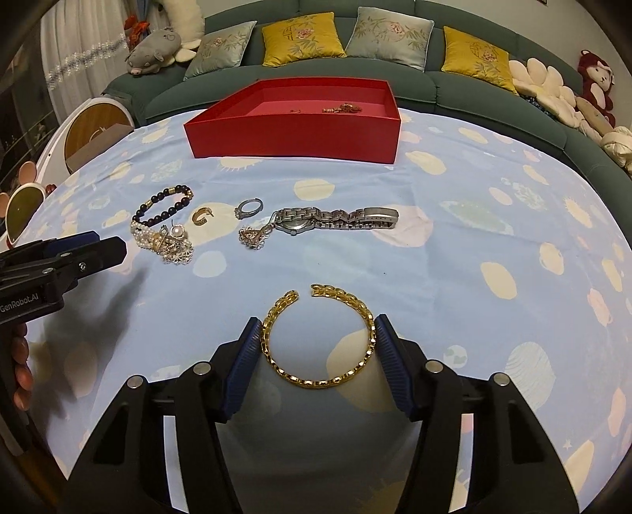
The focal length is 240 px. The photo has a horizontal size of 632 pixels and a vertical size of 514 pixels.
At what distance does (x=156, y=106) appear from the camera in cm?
88.5

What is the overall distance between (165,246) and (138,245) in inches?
1.63

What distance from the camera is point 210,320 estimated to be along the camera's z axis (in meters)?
0.131

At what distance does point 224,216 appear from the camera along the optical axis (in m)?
0.188

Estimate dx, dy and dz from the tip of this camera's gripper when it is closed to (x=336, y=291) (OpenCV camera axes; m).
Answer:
(0.010, -0.017, 0.010)

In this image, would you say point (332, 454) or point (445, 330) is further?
point (445, 330)

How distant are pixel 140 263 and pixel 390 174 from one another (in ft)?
0.768

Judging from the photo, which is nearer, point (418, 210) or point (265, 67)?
point (418, 210)

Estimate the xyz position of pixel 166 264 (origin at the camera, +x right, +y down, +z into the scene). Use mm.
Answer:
(-114, 6, 159)

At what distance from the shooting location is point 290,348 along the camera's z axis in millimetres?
120

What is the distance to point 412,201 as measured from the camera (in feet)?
0.615

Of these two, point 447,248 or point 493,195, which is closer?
point 447,248

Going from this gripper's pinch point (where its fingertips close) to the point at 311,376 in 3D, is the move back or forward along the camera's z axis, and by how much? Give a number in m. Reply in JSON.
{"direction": "back", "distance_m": 0.019}

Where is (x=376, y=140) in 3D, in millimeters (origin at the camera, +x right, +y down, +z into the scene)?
(57, -111, 209)

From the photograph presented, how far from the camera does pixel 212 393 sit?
6.6 cm

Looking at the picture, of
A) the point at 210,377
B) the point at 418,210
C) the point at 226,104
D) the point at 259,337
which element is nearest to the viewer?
the point at 210,377

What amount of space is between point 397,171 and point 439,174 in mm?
47

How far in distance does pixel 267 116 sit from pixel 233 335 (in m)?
0.199

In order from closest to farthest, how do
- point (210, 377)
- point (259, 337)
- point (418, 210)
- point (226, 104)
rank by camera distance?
point (210, 377), point (259, 337), point (418, 210), point (226, 104)

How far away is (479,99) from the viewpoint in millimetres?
625

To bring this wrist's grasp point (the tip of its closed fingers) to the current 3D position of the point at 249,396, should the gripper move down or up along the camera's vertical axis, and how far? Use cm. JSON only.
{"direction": "down", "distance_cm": 3.3}

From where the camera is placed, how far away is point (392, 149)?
0.212 meters

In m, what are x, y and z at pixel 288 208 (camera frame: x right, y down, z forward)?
(-0.022, -0.038, 0.188)

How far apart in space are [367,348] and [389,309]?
0.027 meters

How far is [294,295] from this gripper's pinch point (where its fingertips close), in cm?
2.2

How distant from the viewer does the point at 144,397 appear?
54mm

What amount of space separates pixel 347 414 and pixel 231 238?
139 millimetres
